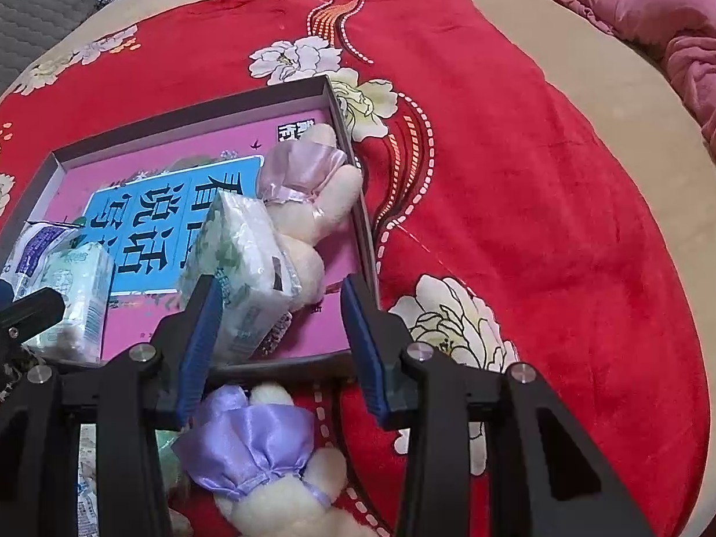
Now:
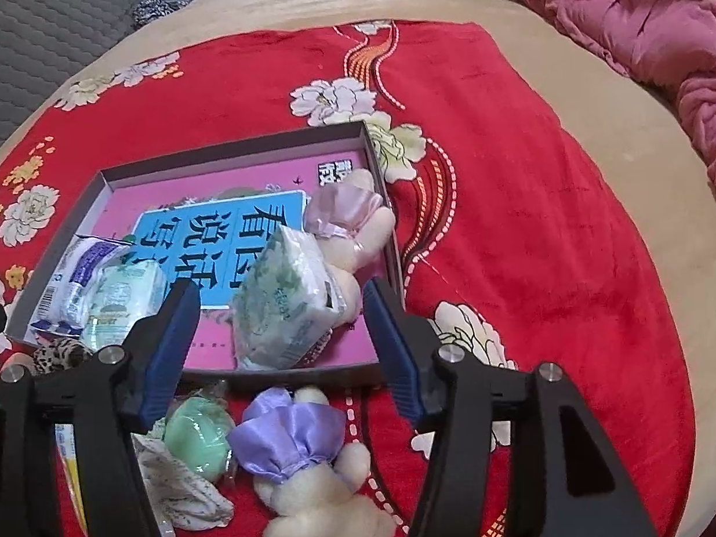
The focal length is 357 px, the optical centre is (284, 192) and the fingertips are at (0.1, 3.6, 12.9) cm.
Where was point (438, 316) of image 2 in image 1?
[419, 293]
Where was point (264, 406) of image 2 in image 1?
[215, 409]
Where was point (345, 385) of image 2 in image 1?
[313, 378]
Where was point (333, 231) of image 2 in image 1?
[287, 195]
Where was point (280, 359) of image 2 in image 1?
[228, 353]
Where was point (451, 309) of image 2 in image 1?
[435, 284]
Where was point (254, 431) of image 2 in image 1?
[203, 441]
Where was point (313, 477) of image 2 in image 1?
[276, 492]
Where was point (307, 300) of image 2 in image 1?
[250, 282]
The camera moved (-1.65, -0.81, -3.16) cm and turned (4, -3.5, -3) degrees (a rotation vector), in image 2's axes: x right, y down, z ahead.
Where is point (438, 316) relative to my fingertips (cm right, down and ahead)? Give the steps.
Same point in image 1: (419, 293)
Lens distortion: too large to triangulate
Estimated depth ≈ 18.4 cm
Right of the camera ≈ 8.9 cm
Down from the camera ≈ 7.2 cm
From the fingertips = (right, down, depth) - fingertips = (8.9, 7.2, 18.4) - (0.1, 3.6, 12.9) = (8.8, 3.6, 5.5) cm
Between the fingers? no
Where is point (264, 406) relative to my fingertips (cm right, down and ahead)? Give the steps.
Same point in image 1: (215, 409)
Lens distortion: too large to triangulate
Estimated depth ≈ 15.5 cm
Right of the camera ≈ -1.0 cm
Down from the camera ≈ 10.7 cm
From the fingertips = (right, down, depth) - fingertips = (-1.0, 10.7, 15.5) - (0.1, 3.6, 12.9) = (-1.1, 7.1, 2.6) cm
Between the fingers? no
